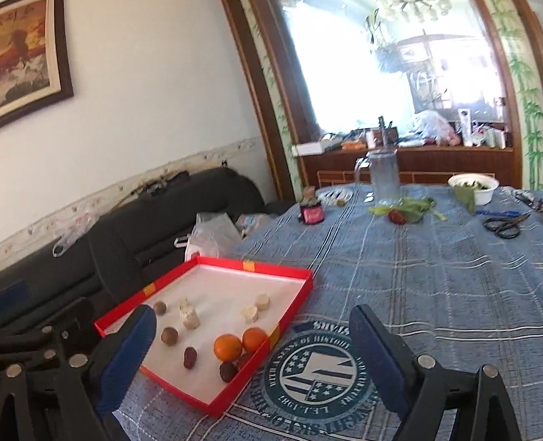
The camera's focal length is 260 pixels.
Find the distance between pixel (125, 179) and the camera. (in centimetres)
126.4 cm
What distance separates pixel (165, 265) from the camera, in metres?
1.123 m
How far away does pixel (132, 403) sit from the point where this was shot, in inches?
8.2 in
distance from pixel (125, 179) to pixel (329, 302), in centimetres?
132.3 cm
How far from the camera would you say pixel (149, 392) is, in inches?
8.9 in
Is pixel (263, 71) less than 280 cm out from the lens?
yes
